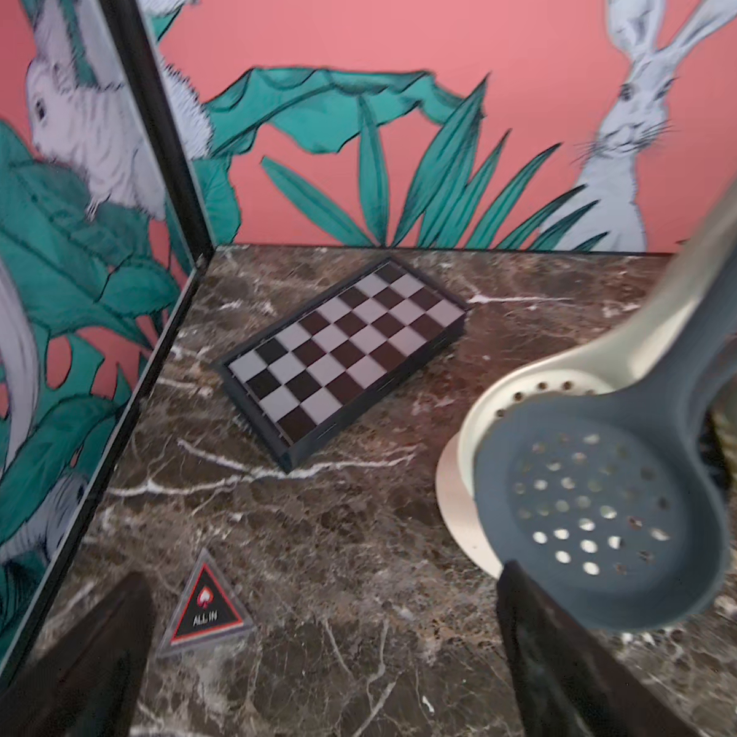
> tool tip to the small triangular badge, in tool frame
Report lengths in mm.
left by 81; down by 210; forward by 128
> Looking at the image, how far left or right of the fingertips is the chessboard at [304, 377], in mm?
left by 15
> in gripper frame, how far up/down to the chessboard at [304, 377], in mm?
down by 104
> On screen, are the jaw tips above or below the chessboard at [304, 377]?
below
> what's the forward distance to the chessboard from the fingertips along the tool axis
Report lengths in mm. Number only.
279
